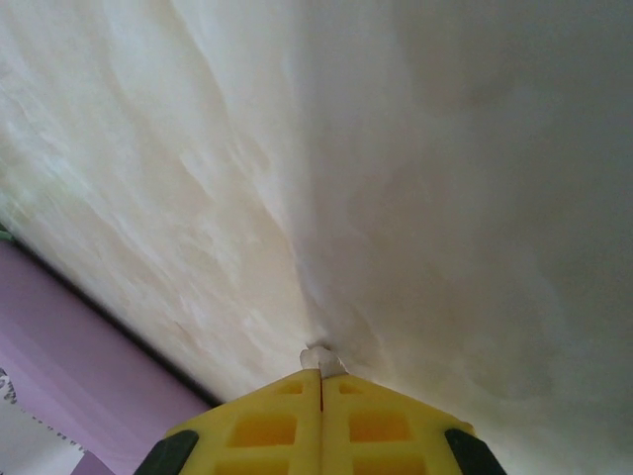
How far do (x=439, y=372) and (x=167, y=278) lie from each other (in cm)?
10.5

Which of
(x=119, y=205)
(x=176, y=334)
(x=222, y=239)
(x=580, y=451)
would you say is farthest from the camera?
(x=176, y=334)

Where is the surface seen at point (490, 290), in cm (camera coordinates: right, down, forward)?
(2.5, 0.7, 5.7)

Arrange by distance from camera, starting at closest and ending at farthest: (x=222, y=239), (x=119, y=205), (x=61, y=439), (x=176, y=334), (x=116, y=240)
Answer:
(x=222, y=239) → (x=119, y=205) → (x=116, y=240) → (x=176, y=334) → (x=61, y=439)

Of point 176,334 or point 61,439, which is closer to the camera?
point 176,334

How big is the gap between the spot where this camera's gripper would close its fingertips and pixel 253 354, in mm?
54

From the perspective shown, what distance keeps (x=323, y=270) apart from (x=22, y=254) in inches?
12.87

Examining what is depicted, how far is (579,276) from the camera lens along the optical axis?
0.047 metres

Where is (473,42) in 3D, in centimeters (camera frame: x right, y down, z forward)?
(1.5, -2.0, 3.8)

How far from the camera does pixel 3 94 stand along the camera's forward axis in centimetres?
12.3

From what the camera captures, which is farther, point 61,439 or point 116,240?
point 61,439

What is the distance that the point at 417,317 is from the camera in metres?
0.071

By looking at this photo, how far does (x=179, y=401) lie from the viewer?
0.775ft

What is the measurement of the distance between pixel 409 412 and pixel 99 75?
0.305 feet

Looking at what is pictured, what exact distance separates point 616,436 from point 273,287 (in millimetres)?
71

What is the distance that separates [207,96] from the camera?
6.7 cm

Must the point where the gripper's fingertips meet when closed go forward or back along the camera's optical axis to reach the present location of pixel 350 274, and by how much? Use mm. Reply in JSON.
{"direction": "back", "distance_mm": 18}

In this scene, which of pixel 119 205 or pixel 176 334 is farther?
pixel 176 334

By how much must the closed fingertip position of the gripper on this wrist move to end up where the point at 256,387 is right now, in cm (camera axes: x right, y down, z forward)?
(-2.7, 2.8, 7.5)

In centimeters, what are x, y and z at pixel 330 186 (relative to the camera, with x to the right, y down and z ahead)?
(0.2, -0.9, 6.3)

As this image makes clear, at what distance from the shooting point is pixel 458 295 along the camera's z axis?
61mm

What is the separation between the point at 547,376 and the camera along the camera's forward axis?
0.061 meters

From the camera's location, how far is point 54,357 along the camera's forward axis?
0.810 ft

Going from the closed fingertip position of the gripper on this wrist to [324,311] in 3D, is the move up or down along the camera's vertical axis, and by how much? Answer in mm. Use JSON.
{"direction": "up", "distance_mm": 19}

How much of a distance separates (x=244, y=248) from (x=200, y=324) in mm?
78

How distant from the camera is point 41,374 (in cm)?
24.8

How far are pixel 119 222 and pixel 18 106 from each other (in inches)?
1.83
